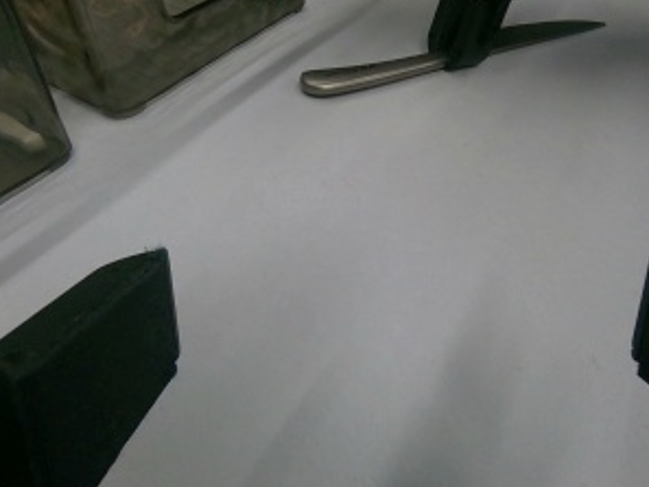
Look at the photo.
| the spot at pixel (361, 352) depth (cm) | 15 |
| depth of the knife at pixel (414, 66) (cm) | 25 |
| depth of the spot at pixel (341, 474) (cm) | 13 |
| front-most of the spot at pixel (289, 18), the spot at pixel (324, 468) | spot at pixel (324, 468) |
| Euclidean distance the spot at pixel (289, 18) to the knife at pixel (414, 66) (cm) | 9 |
